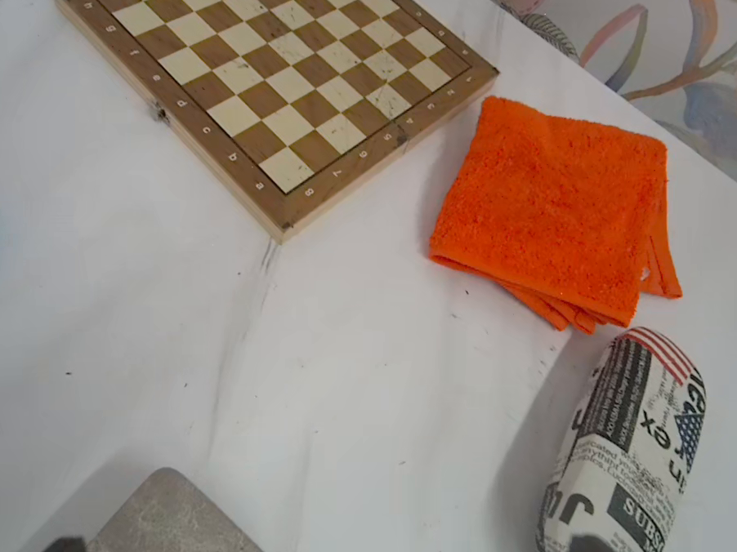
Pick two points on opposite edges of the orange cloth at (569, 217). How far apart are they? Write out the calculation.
Actual size ≈ 14.0 cm
Edge pixels: (542, 315), (596, 123)
Size in pixels = √((596 - 542)² + (315 - 123)²) = 199 px
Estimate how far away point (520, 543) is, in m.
0.279
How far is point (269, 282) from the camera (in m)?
0.319
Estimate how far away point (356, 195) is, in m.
0.366
